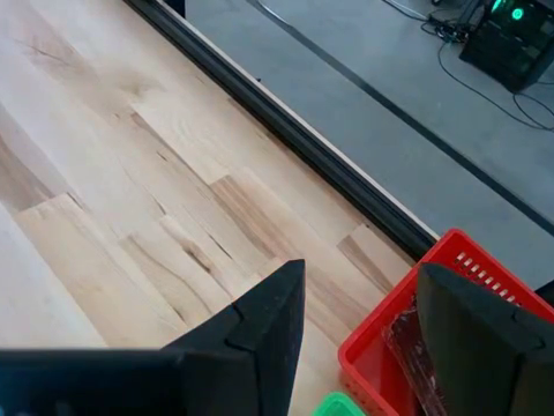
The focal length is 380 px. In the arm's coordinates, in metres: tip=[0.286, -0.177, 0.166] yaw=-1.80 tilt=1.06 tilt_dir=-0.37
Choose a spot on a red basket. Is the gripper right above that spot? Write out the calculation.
Red basket: at (373, 371)
Where the gripper would land: (272, 406)
Offset right in the picture: about 0.072 m
Offset up in the picture: about 0.027 m
Picture right, in the arm's axes = (cos(yaw), sin(yaw)) = (cos(-1.80), sin(-1.80)) = (-0.227, -0.974)
Picture up, in the arm's axes = (-sin(yaw), cos(yaw)) = (0.974, -0.227)
Move = offset right * picture right + offset up * picture up = 0.072 * (-0.227, -0.974) + 0.027 * (0.974, -0.227) = (0.010, -0.076) m
Goal = tip + move = (0.286, -0.177) + (0.010, -0.076) = (0.296, -0.253) m
Distance to move = sqrt(0.010^2 + (-0.076)^2) = 0.077 m
Lined up (within 0.02 m)? 0.077 >= 0.02, so no
